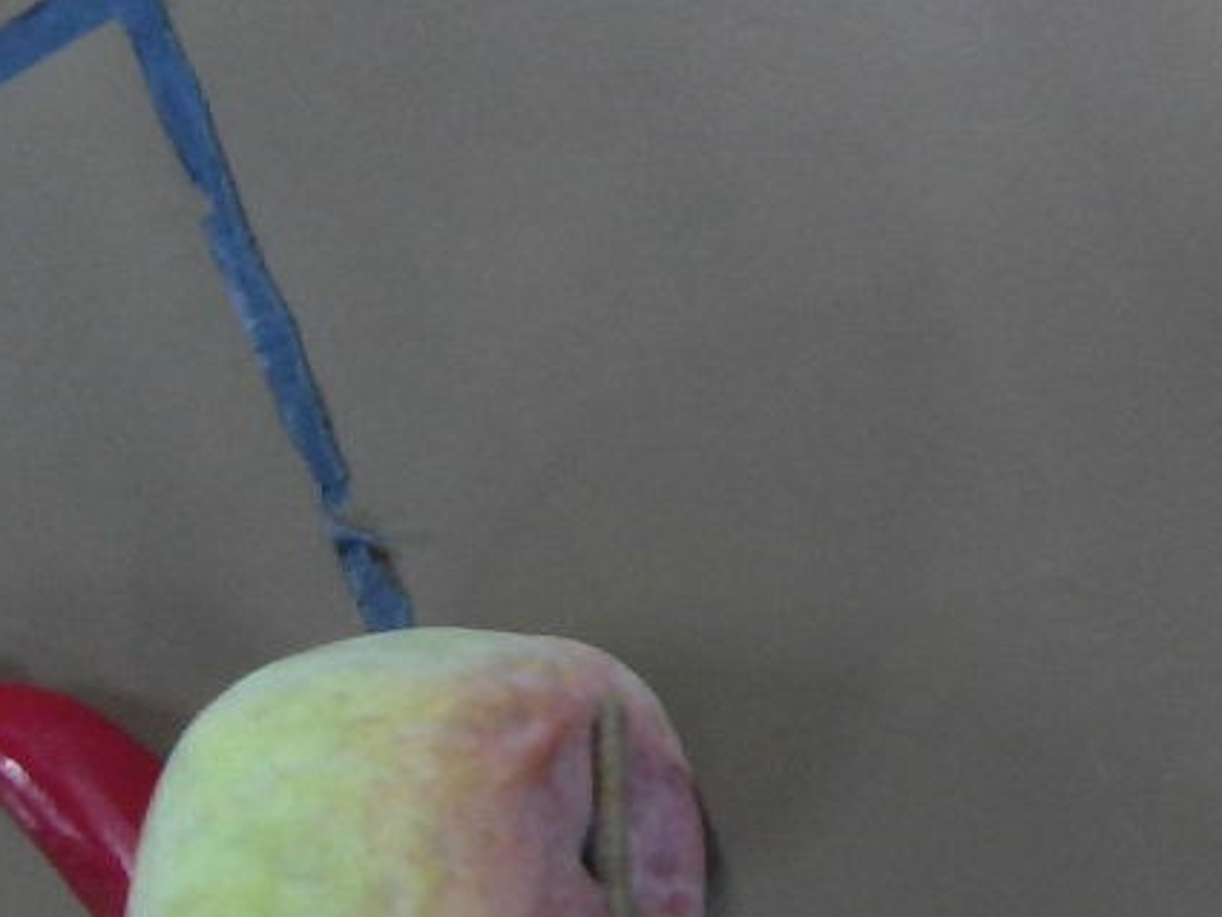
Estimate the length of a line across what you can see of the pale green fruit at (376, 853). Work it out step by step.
True span: about 7.7 cm
Edge pixels: (139, 853), (703, 853)
Apparent span = 703 - 139 = 564 px
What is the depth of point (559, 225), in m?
0.227
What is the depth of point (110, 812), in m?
0.220
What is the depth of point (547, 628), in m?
0.225
